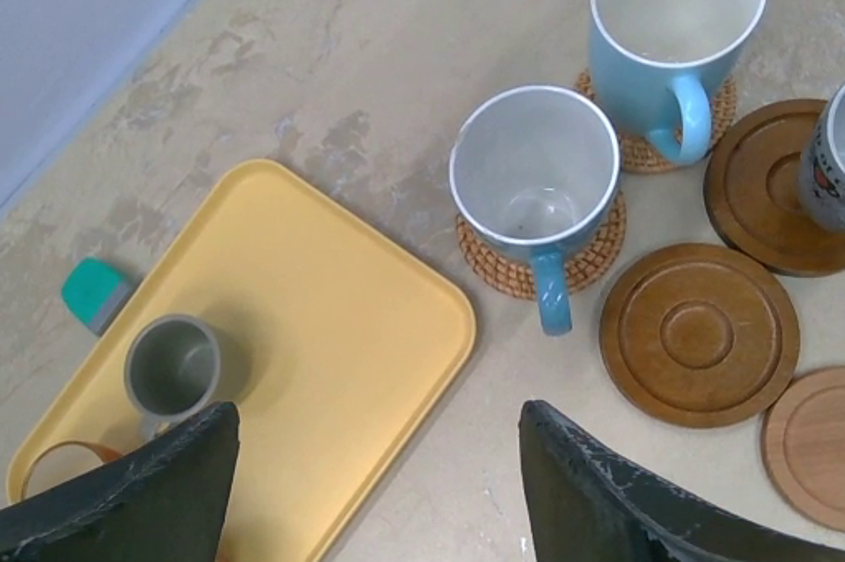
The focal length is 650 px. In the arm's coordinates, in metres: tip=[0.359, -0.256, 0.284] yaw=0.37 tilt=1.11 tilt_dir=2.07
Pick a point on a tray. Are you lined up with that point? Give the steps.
Tray: pixel (339, 352)
Spot straight below the gripper: (500, 455)
Gap right in the image ≈ -0.102 m
Gap up in the image ≈ 0.068 m
Image right, in the arm's axes = (cos(yaw), sin(yaw)) = (cos(0.37), sin(0.37)) = (0.932, 0.362)
Image up, in the arm's axes = (-sin(yaw), cos(yaw)) = (-0.362, 0.932)
Move = gap right × image right + gap up × image up = -0.102 × (0.932, 0.362) + 0.068 × (-0.362, 0.932) = (-0.120, 0.026) m
Target = tip + move = (0.359, -0.256) + (-0.120, 0.026) = (0.239, -0.230) m
Distance to move = √((-0.120)² + 0.026²) = 0.123 m
Lined up (within 0.02 m)? 0.123 ≥ 0.02, so no
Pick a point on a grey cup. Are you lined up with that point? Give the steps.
Grey cup: pixel (174, 372)
Spot straight below the gripper: (500, 455)
Gap right in the image ≈ -0.213 m
Gap up in the image ≈ 0.056 m
Image right, in the arm's axes = (cos(yaw), sin(yaw)) = (cos(0.37), sin(0.37)) = (0.932, 0.362)
Image up, in the arm's axes = (-sin(yaw), cos(yaw)) = (-0.362, 0.932)
Move = gap right × image right + gap up × image up = -0.213 × (0.932, 0.362) + 0.056 × (-0.362, 0.932) = (-0.219, -0.025) m
Target = tip + move = (0.359, -0.256) + (-0.219, -0.025) = (0.140, -0.281) m
Distance to move = √((-0.219)² + (-0.025)²) = 0.220 m
Lined up (within 0.02 m)? 0.220 ≥ 0.02, so no
